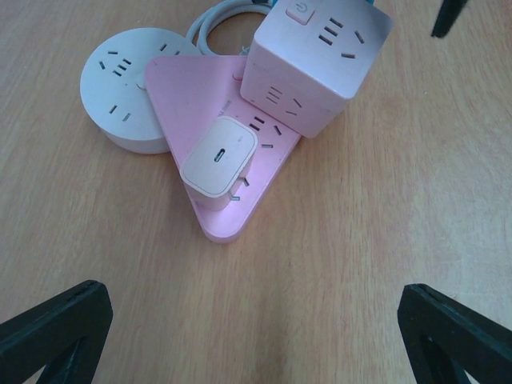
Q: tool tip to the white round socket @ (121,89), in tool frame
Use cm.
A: left: 10.5; up: 3.7; forward: 17.7
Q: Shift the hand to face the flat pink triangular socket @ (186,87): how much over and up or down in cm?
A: left: 4.9; up: 4.2
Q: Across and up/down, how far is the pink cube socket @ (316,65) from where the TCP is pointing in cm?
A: right: 2.9; up: 6.0
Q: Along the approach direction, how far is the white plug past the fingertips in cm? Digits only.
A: 7.8
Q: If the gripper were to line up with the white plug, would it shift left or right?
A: left
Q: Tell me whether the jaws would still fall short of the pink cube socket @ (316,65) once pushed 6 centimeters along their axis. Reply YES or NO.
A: YES
